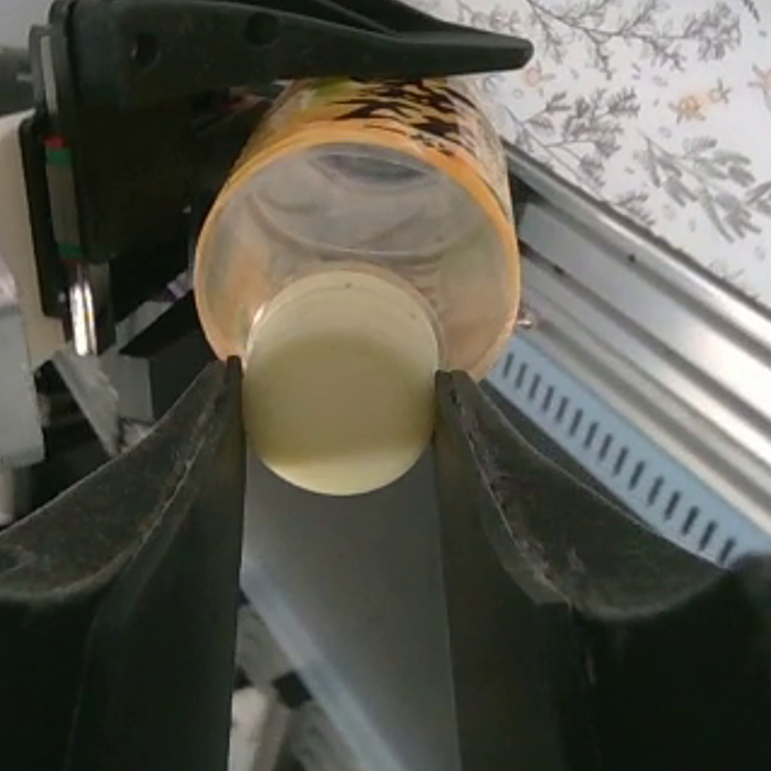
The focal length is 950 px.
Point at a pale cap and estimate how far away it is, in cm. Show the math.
Pixel: (341, 385)
Endpoints: (341, 269), (341, 494)
Size in the image = 494 - 269 = 225 px
Actual size ≈ 3.4 cm
Distance from the camera = focal length · actual size / size in the image = 950 · 3.4 / 225 = 14.4 cm
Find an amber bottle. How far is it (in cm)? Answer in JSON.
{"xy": [363, 204], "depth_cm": 17.5}
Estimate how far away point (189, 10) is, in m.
0.217
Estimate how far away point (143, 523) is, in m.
0.083
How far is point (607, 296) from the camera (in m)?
0.480
